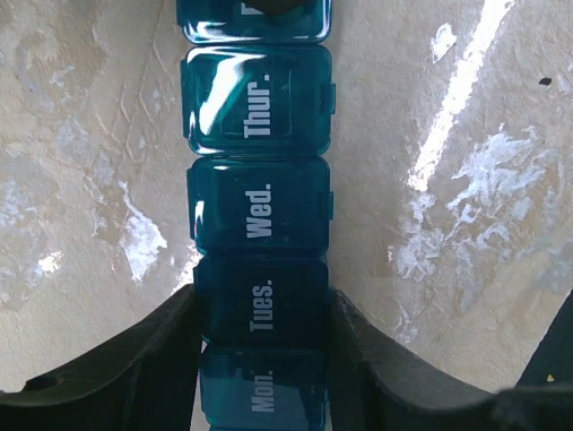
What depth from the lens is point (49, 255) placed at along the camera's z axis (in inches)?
6.23

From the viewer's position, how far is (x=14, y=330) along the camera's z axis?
16.7 centimetres

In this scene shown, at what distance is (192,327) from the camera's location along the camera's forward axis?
12.4 centimetres

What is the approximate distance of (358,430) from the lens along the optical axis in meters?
0.08

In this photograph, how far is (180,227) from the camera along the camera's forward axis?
0.15 metres

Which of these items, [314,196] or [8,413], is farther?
[314,196]

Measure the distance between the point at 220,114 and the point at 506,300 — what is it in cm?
11.0

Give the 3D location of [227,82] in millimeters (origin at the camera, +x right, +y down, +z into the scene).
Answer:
(-15, -35, 116)

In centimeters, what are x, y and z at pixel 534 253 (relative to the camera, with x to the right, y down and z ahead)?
(8.0, 1.2, 14.1)

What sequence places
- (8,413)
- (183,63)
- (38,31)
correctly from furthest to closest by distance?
(38,31) → (183,63) → (8,413)

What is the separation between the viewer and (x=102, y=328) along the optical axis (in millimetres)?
163

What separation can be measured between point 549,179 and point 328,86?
77mm

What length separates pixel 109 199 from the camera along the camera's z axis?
151 millimetres

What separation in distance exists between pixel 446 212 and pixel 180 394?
9.6cm

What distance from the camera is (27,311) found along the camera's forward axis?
0.16 m

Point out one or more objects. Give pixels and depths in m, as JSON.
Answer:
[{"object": "teal pill organiser", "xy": [259, 206], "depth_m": 0.122}]

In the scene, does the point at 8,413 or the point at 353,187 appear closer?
the point at 8,413

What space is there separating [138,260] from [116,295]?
1.7cm
